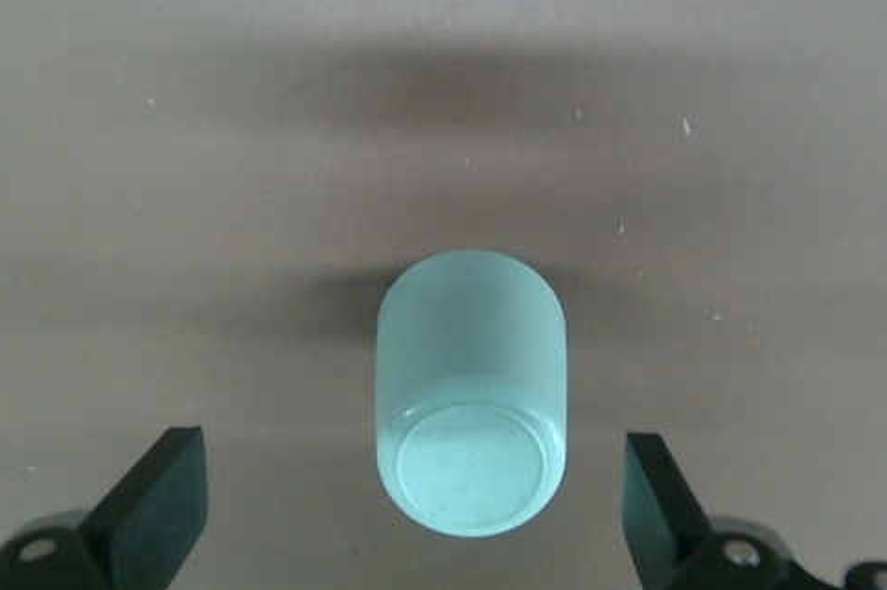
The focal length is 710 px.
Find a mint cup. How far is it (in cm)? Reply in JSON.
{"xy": [472, 348], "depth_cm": 21.8}
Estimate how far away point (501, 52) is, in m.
0.254
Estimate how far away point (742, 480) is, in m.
0.305
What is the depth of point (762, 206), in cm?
27.0
